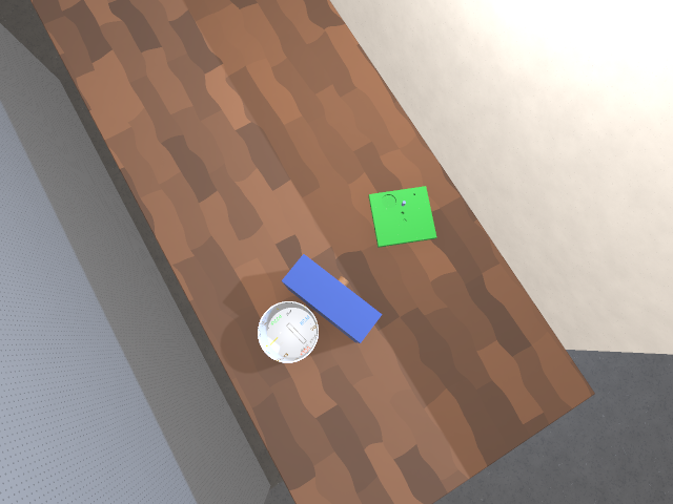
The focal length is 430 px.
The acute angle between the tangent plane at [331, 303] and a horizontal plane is 0 degrees.
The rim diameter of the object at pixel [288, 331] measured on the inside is 10.3 cm.
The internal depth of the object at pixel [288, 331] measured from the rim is 8.2 cm.
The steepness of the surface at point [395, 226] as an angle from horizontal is 0 degrees.
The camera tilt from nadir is 11 degrees.
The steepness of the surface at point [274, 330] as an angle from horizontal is 0 degrees.
